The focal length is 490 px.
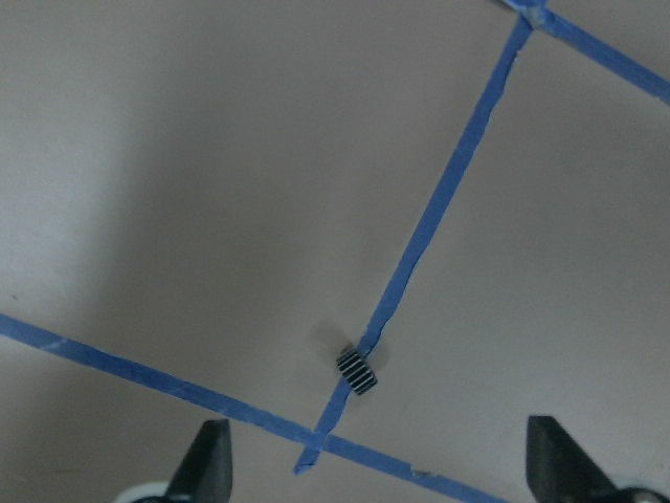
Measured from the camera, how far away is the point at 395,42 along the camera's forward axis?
22.9 cm

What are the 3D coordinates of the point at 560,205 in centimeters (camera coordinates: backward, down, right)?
(-25.4, -2.5, 11.7)

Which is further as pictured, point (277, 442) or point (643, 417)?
point (643, 417)

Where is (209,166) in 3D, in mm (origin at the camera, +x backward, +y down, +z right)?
(-228, -41, -60)

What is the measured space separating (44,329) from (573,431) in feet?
0.944

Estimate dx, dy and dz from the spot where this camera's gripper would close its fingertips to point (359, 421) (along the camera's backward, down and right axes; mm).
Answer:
(-101, 33, -1)

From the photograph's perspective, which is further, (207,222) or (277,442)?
(277,442)

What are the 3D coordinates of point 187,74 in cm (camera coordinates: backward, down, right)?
(-22.0, -8.1, -6.8)

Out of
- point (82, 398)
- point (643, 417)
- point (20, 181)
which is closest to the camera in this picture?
point (20, 181)

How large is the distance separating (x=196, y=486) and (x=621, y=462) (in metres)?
0.277

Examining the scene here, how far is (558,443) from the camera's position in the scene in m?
0.125

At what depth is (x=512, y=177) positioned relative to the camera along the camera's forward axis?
0.814ft

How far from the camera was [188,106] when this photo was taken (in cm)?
22.2

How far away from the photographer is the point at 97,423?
0.242 metres

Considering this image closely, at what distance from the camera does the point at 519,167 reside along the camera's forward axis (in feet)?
0.813

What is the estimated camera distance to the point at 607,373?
0.276m

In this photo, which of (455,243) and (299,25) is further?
(455,243)

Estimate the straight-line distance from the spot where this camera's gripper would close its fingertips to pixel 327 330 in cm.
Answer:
9.3

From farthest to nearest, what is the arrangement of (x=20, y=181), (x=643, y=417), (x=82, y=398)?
(x=643, y=417), (x=82, y=398), (x=20, y=181)

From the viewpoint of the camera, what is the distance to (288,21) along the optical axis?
0.727 feet

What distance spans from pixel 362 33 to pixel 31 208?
0.172 meters

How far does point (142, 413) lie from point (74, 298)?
66 millimetres

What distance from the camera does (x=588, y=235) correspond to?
0.851 ft

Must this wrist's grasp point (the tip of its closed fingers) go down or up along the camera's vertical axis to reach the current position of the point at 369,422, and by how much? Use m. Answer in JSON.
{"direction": "down", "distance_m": 0.034}

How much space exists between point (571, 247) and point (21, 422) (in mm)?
294

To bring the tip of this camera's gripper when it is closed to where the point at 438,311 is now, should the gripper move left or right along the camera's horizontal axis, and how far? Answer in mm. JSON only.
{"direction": "right", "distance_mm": 40}

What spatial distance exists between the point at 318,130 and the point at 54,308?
0.495 feet
